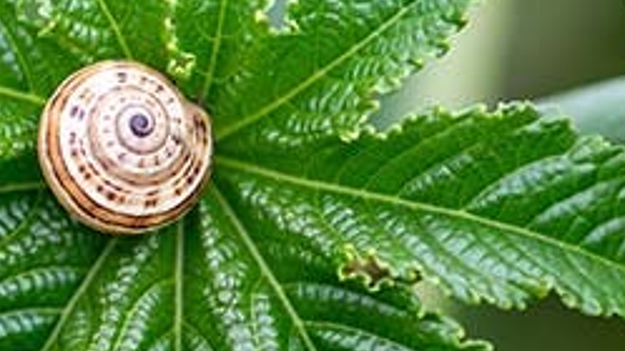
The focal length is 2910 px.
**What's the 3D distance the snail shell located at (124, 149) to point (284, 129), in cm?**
2 cm

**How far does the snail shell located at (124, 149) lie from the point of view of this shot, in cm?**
24 cm

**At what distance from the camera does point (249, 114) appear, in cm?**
25 cm

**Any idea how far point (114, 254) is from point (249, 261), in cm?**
1 cm

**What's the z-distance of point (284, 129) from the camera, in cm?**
25 cm

